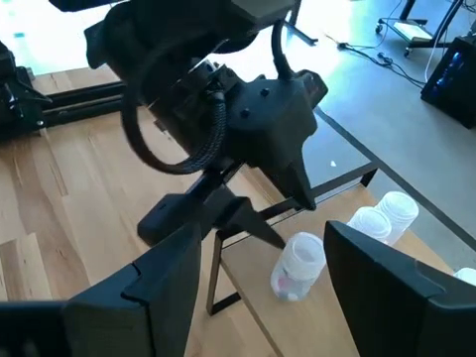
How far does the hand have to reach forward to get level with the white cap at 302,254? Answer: About 11.1 centimeters along the axis.
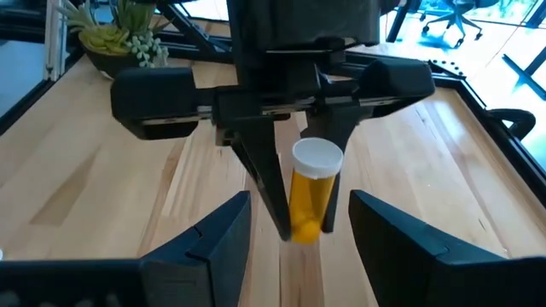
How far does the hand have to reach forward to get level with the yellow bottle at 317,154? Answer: About 4.1 centimeters along the axis.
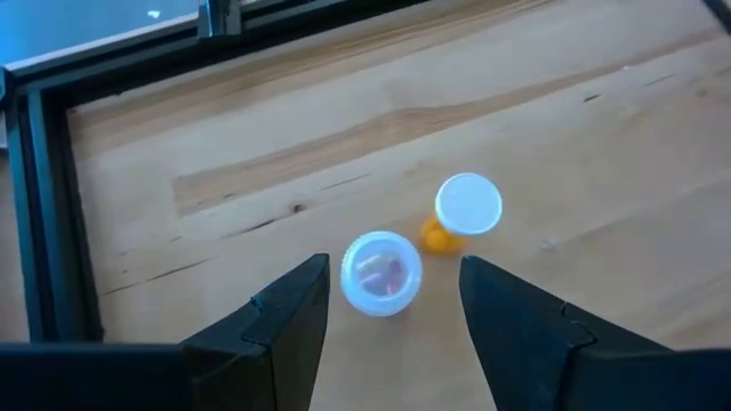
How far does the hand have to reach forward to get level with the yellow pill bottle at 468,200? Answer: About 4.4 centimeters along the axis.
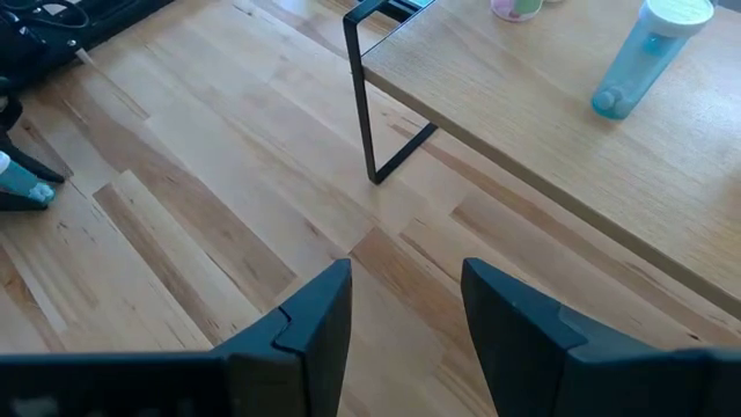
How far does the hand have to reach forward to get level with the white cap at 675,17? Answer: About 8.5 centimeters along the axis.
